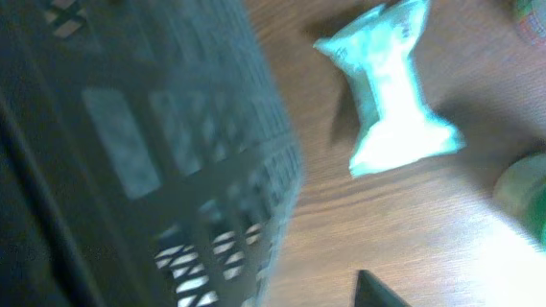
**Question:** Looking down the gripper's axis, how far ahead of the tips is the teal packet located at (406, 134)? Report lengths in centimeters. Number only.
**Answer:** 15.0

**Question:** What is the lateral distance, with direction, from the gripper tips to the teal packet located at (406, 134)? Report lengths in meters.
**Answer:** right by 0.102

